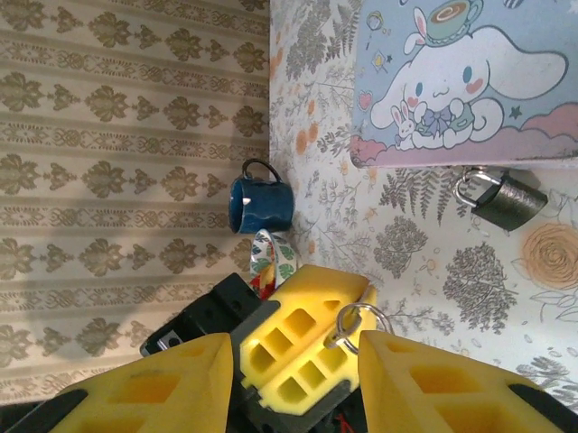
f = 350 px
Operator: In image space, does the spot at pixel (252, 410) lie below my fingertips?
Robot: Yes.
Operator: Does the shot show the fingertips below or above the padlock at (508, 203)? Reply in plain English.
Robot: In the shot, the fingertips are below the padlock at (508, 203).
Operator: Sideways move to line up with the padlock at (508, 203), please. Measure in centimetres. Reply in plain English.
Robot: Measured left/right from the fingertips, the padlock at (508, 203) sits 13.1 centimetres to the right.
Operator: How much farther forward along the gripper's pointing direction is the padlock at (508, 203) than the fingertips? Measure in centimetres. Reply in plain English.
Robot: The gripper's remaining advance to be level with the padlock at (508, 203) is 12.3 centimetres.
